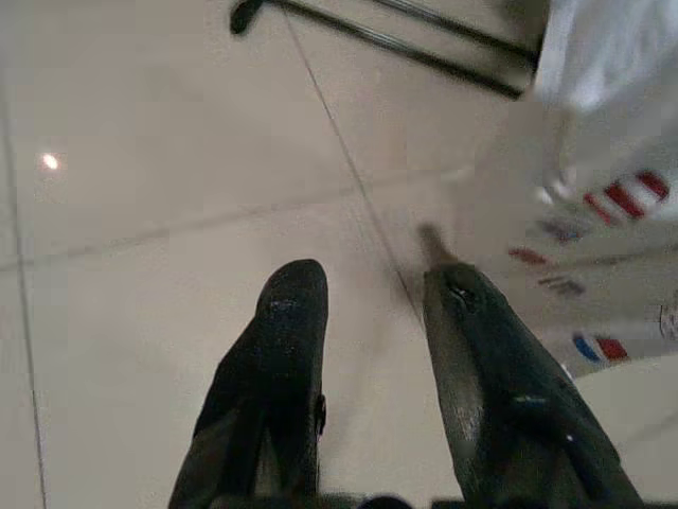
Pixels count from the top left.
How far is it from point (73, 139) over to point (534, 231)?
[A] 837 millimeters
[B] 321 millimeters
[C] 199 millimeters
[D] 518 millimeters
[A]

How far is it from point (584, 216) over to point (287, 19)?
[A] 1374 millimeters
[B] 920 millimeters
[C] 616 millimeters
[B]

How far is it from point (411, 246) over to point (71, 66)?
[A] 790 millimeters
[B] 417 millimeters
[A]

What's the camera's distance to point (411, 246)?
[A] 1886 millimeters
[B] 850 millimeters
[C] 1266 millimeters
[B]

From this vantage point, how far off is point (71, 66)?
[A] 884 millimeters
[B] 619 millimeters
[A]

